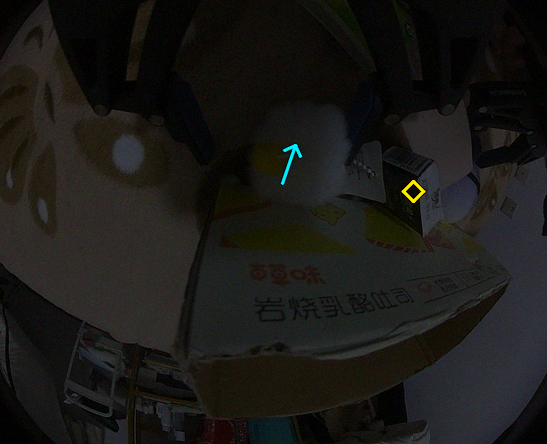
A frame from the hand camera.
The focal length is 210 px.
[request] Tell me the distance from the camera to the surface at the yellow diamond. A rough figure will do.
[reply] Estimated at 0.09 metres.
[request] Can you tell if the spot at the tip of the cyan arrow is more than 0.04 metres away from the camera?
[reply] Yes
